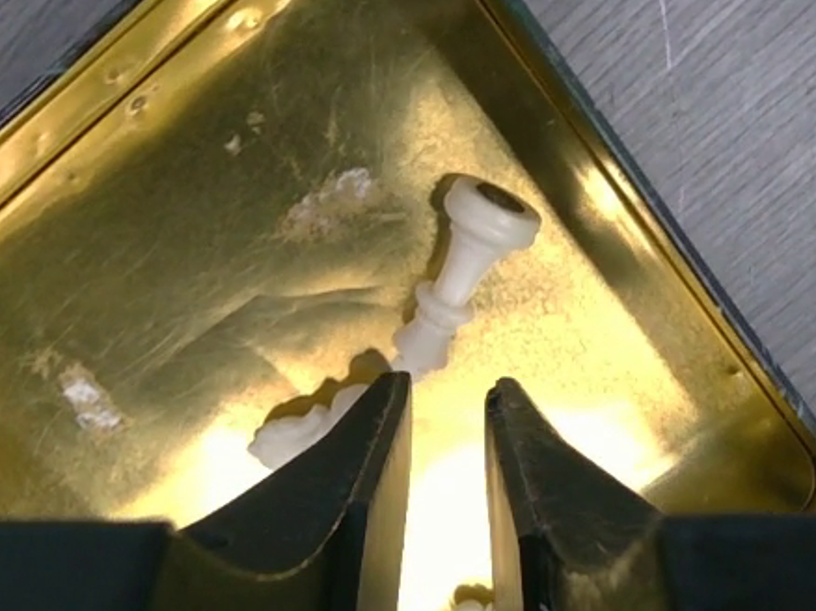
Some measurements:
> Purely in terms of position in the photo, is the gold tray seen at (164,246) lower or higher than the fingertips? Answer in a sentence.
The gold tray seen at (164,246) is higher in the photo.
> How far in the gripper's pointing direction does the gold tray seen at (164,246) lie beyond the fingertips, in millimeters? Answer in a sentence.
Depth-wise, along the approach, the gold tray seen at (164,246) lies in front of the fingers by 37 millimeters.
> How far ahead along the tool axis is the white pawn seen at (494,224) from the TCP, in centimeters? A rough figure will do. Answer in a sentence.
Only counting the approach direction, the white pawn seen at (494,224) is forward of the fingertip plane by 3 centimeters.
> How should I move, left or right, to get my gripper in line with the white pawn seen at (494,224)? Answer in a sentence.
Measured against the claw, the white pawn seen at (494,224) lies right.
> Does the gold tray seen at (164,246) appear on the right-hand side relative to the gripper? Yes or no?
no
